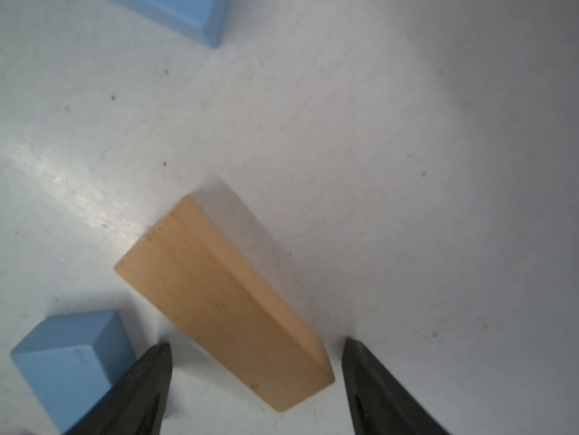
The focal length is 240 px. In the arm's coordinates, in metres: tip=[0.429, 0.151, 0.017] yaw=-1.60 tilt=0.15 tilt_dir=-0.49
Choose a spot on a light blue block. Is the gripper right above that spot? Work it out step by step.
Light blue block: pixel (73, 357)
Where the gripper would land: (260, 356)
Offset right in the picture ≈ -0.059 m
Offset up in the picture ≈ 0.016 m
Picture right, in the arm's axes = (cos(yaw), sin(yaw)) = (cos(-1.60), sin(-1.60)) = (-0.029, -1.000)
Picture up, in the arm's axes = (-sin(yaw), cos(yaw)) = (1.000, -0.029)
Move = offset right × picture right + offset up × picture up = -0.059 × (-0.029, -1.000) + 0.016 × (1.000, -0.029) = (0.018, 0.059) m
New position = tip + move = (0.429, 0.151) + (0.018, 0.059) = (0.447, 0.210) m
Distance to move = √(0.018² + 0.059²) = 0.062 m
Lined up (within 0.02 m)? 0.062 ≥ 0.02, so no
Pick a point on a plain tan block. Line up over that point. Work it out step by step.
Plain tan block: pixel (276, 337)
Where the gripper would land: (260, 356)
Offset right in the picture ≈ 0.004 m
Offset up in the picture ≈ 0.022 m
Picture right, in the arm's axes = (cos(yaw), sin(yaw)) = (cos(-1.60), sin(-1.60)) = (-0.029, -1.000)
Picture up, in the arm's axes = (-sin(yaw), cos(yaw)) = (1.000, -0.029)
Move = offset right × picture right + offset up × picture up = 0.004 × (-0.029, -1.000) + 0.022 × (1.000, -0.029) = (0.022, -0.005) m
New position = tip + move = (0.429, 0.151) + (0.022, -0.005) = (0.451, 0.146) m
Distance to move = √(0.022² + (-0.005)²) = 0.023 m
Already lined up (within 0.02 m)? 0.023 ≥ 0.02, so no
